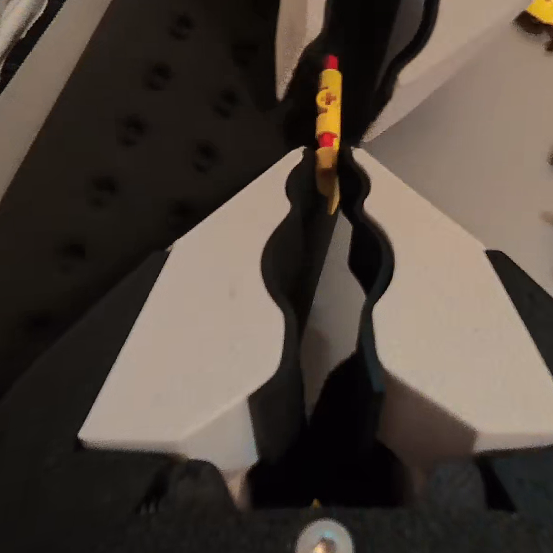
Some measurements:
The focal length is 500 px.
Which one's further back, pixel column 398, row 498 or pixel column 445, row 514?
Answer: Pixel column 398, row 498.
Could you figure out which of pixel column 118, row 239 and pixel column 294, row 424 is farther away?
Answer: Pixel column 118, row 239.
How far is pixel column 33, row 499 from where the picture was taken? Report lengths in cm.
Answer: About 6.6 cm.
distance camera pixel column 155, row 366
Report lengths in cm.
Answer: About 7.9 cm.
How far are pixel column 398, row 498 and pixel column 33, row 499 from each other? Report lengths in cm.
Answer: About 12.0 cm.
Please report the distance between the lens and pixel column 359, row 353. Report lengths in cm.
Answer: About 8.0 cm.
